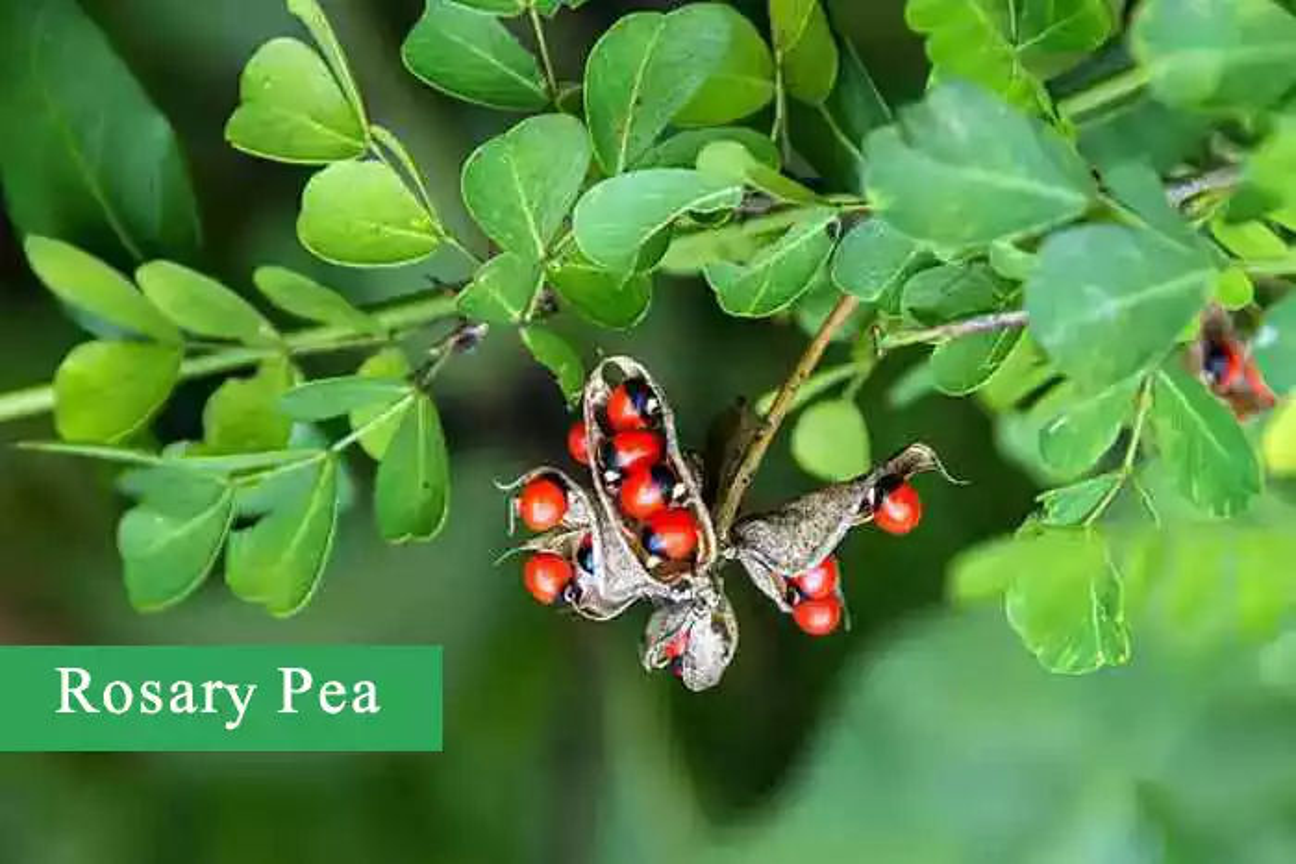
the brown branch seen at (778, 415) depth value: 31.4 centimeters
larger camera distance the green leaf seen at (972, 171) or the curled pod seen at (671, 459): the curled pod
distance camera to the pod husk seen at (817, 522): 32.5 centimeters
